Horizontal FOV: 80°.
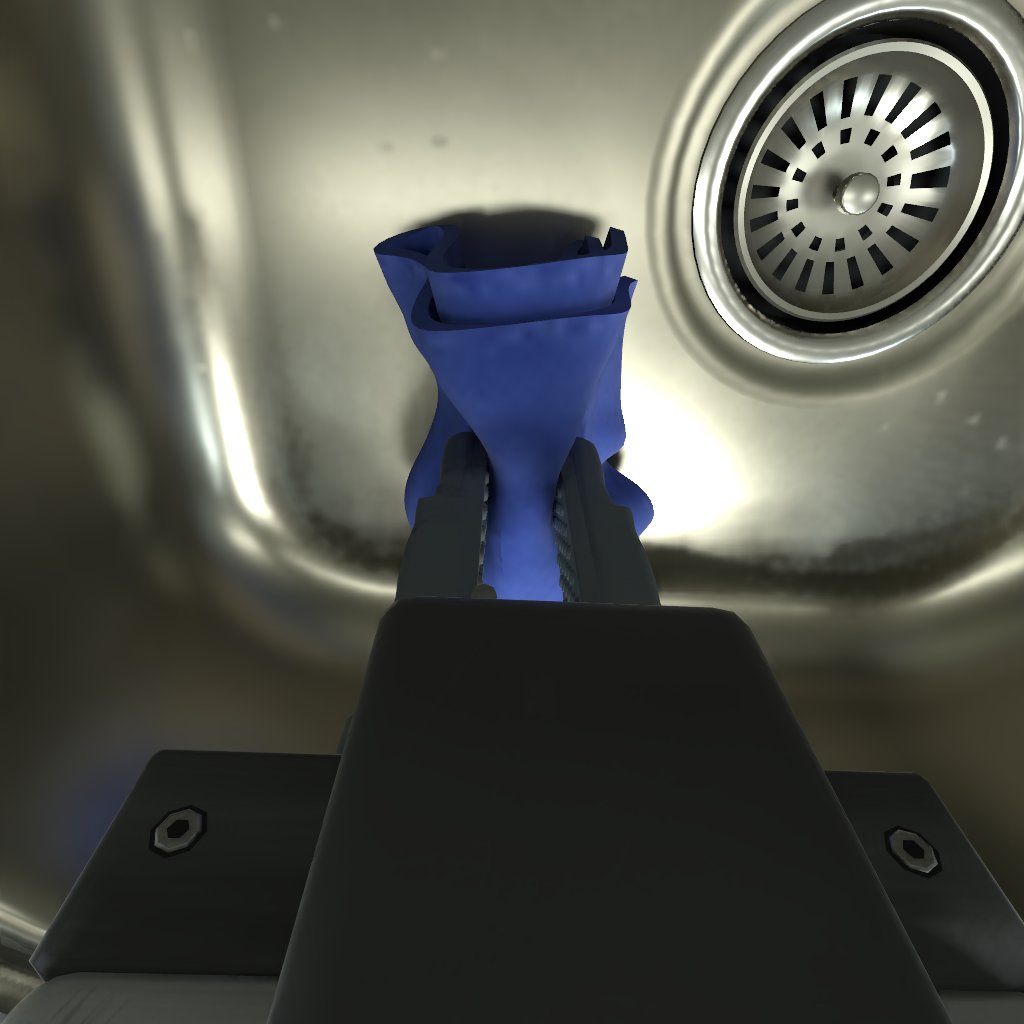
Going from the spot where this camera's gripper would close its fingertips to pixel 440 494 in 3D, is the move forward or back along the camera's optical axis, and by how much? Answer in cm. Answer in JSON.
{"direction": "back", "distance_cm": 3.7}

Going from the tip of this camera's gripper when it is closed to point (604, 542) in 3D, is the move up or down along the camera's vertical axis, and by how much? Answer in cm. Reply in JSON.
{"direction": "down", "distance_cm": 2.0}

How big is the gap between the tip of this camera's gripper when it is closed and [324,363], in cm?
8.5

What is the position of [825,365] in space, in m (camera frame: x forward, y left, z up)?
(0.212, -0.110, 0.051)

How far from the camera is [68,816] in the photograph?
0.156 metres

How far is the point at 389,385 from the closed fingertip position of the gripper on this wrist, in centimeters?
6.9

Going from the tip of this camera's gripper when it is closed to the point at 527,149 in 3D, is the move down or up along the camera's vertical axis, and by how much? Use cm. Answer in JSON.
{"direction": "up", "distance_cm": 9.1}

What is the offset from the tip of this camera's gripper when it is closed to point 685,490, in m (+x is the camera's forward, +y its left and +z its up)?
(0.064, -0.064, -0.006)

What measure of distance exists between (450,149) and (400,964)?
0.194 meters

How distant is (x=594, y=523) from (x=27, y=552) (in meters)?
0.144

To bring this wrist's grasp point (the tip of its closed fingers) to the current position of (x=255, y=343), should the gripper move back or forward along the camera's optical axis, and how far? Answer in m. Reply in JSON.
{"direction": "forward", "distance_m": 0.034}

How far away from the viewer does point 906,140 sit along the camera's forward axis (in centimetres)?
18.9

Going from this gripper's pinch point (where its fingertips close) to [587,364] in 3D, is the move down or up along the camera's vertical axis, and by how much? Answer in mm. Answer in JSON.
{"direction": "up", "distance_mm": 18}

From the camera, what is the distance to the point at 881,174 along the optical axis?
195mm

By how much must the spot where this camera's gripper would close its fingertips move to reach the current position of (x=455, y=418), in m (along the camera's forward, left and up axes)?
(0.010, 0.019, 0.014)

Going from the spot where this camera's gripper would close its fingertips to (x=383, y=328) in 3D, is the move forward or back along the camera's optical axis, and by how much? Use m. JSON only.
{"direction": "forward", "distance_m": 0.032}

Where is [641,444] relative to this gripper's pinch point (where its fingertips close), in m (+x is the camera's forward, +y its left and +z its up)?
(0.055, -0.045, 0.011)

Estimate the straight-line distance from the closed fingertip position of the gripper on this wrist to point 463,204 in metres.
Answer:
0.082

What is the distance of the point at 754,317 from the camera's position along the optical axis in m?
0.203

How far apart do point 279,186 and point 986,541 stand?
0.289 meters
